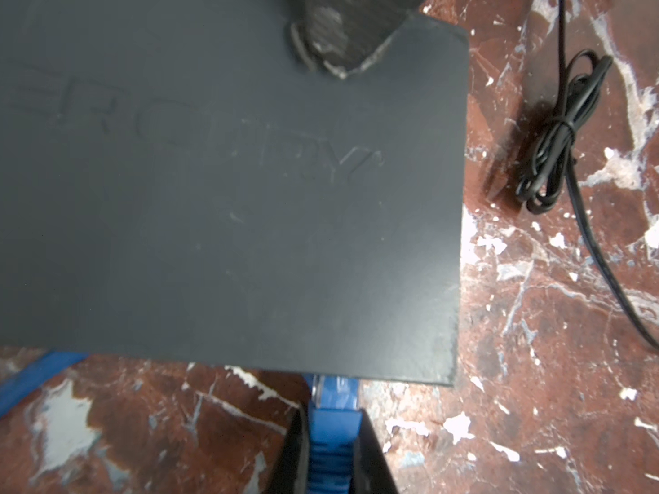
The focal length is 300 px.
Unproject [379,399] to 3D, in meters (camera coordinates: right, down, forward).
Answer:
(0.017, 0.050, 0.104)

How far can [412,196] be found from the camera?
86 mm

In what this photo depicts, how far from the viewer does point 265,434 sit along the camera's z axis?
9.5 centimetres

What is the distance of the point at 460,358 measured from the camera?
11.2 centimetres

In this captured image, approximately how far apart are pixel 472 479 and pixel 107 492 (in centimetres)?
11.8

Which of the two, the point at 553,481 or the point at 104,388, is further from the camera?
the point at 553,481

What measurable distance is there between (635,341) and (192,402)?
181 millimetres

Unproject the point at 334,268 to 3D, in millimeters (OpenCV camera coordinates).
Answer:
(1, 5, 78)

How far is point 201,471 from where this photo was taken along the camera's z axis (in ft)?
0.297

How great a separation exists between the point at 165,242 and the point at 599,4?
217mm

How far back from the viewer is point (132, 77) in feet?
0.254

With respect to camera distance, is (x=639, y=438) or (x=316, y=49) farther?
(x=639, y=438)

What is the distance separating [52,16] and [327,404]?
11.4cm

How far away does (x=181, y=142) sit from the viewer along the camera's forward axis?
0.077 metres

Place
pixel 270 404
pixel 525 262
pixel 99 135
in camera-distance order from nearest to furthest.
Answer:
pixel 99 135
pixel 270 404
pixel 525 262

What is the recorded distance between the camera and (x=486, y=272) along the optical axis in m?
0.119

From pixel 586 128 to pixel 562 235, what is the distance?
0.165 feet

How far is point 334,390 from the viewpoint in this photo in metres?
0.079

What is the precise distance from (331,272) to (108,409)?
0.249 ft

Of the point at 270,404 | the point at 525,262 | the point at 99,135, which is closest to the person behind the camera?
the point at 99,135

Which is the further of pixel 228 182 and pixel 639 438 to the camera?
pixel 639 438

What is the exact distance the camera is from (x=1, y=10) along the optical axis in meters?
0.074

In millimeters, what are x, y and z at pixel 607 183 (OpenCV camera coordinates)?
(127, -27, 137)
